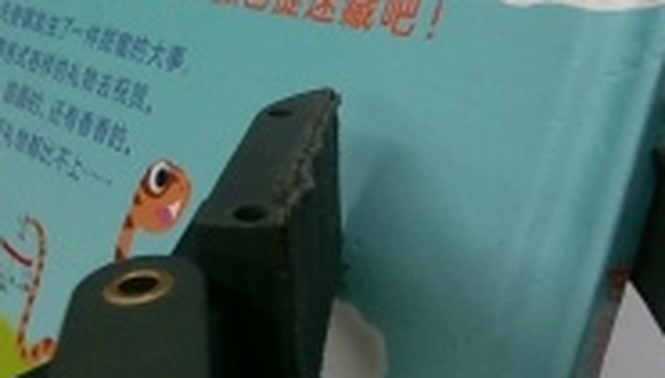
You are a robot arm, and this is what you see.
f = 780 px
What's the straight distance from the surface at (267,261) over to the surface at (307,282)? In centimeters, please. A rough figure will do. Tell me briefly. I'd say 1cm.
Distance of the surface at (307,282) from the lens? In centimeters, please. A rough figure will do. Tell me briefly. The camera is 8cm from the surface at (307,282).
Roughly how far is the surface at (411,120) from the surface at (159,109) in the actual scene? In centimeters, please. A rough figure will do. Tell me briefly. That's roughly 6cm.
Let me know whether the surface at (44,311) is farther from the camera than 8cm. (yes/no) Yes
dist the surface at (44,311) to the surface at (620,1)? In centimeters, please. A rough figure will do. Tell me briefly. Straight line: 13cm.
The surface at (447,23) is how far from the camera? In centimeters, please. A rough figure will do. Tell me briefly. Roughly 10cm from the viewpoint.
